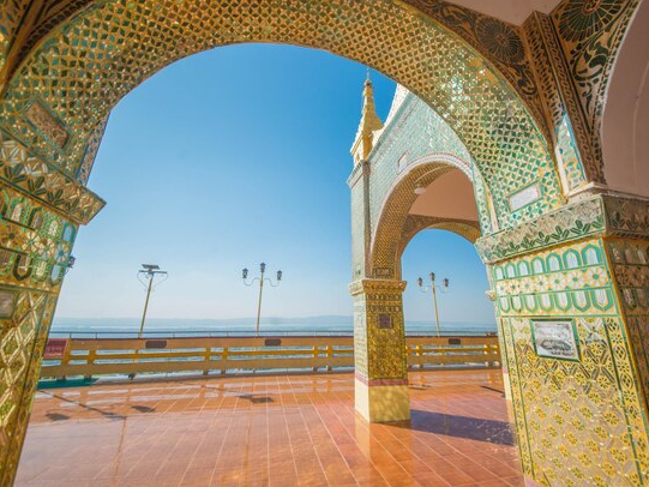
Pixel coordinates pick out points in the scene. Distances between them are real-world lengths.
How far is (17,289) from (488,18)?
3.10 meters

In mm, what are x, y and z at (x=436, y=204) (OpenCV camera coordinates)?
(2467, -852, 6472)

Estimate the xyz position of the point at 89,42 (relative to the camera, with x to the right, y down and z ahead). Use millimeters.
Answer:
(-1171, -1004, 1519)

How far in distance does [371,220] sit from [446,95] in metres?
3.83

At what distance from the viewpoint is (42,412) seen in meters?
5.20

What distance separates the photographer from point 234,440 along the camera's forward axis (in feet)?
13.5

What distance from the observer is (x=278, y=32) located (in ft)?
6.71

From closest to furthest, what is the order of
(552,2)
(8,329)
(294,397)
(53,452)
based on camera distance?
1. (8,329)
2. (552,2)
3. (53,452)
4. (294,397)

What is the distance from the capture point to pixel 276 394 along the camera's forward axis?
262 inches

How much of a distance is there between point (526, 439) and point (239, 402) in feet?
17.7

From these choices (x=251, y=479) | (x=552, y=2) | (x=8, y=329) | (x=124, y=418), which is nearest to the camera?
(x=8, y=329)

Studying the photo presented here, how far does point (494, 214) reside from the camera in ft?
7.44

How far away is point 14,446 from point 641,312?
9.78ft

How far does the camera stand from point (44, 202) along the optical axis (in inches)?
55.5

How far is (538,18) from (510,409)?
20.0ft

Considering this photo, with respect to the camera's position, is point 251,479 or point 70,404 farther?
point 70,404

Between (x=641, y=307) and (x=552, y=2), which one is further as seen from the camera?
(x=552, y=2)

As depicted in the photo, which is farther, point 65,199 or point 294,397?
point 294,397

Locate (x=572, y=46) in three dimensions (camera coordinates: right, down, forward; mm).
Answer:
(1603, -1269, 1876)

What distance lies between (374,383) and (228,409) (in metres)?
2.72

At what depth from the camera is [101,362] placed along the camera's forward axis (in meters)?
7.72

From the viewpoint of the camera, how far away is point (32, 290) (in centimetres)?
141

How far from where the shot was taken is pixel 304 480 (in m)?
3.13
